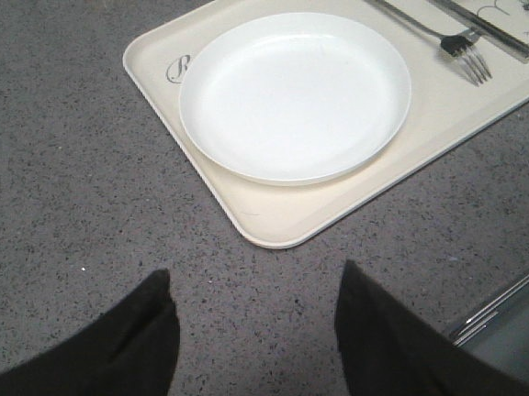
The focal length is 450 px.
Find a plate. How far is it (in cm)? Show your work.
Position in the image: (293, 96)
Opposite edges: (179, 99), (410, 99)
Span in the image = 410 - 179 = 231 px
True span: about 18.2 cm
Distance = focal length * true span / span in the image = 450 * 18.2 / 231 = 35.5 cm
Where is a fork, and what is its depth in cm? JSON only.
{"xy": [458, 45], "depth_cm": 37.0}
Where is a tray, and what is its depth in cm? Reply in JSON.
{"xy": [276, 217], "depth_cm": 31.9}
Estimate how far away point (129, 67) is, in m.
0.41
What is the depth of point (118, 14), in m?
0.47
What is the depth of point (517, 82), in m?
0.36
